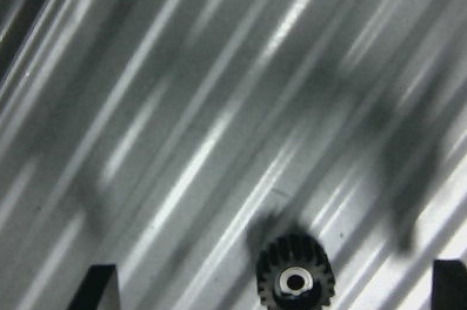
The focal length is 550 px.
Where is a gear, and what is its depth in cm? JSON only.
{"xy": [293, 269], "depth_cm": 14.9}
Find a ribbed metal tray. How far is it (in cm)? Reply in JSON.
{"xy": [246, 21], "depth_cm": 14.8}
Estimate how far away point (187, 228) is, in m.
0.158
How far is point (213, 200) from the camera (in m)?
0.156
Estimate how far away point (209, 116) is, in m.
0.153
